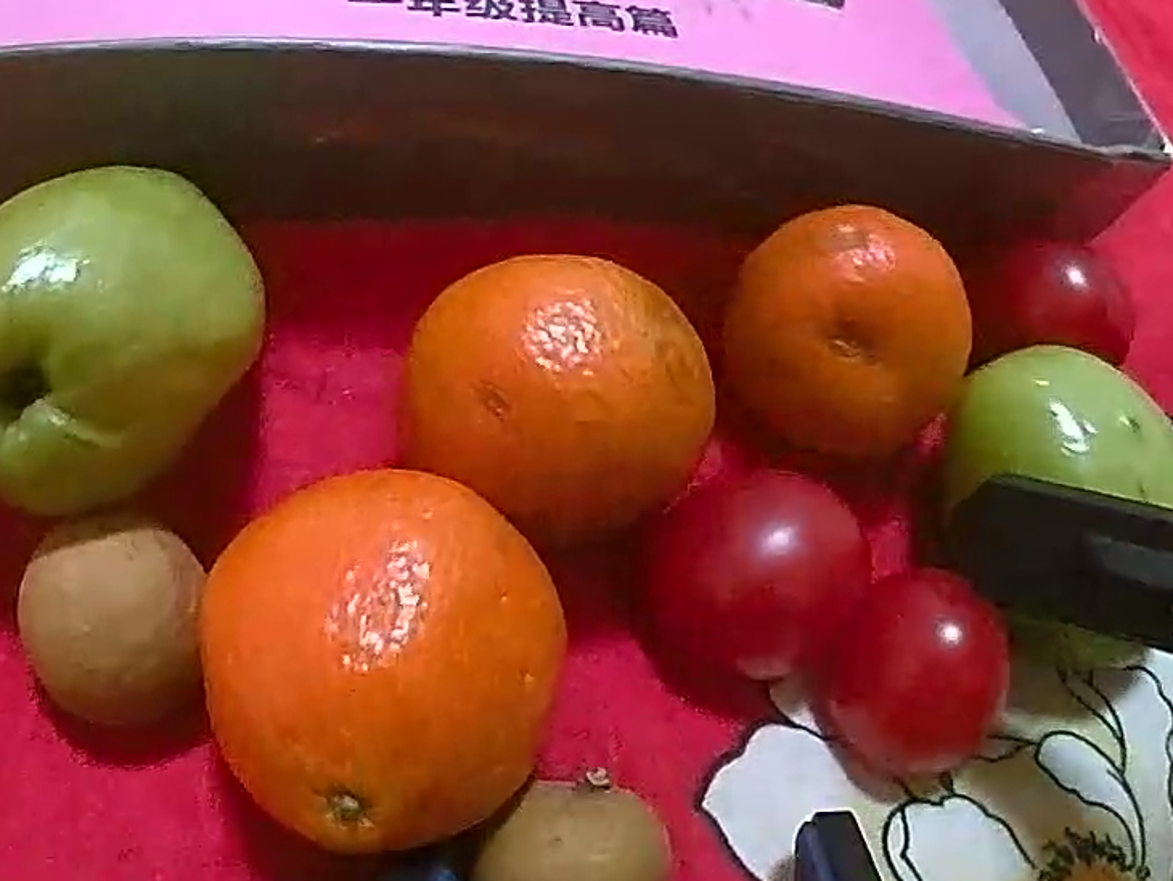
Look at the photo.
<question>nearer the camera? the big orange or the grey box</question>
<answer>big orange</answer>
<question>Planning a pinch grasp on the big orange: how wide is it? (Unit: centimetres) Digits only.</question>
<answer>3.9</answer>
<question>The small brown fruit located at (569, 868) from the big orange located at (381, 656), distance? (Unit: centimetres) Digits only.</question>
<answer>3.3</answer>
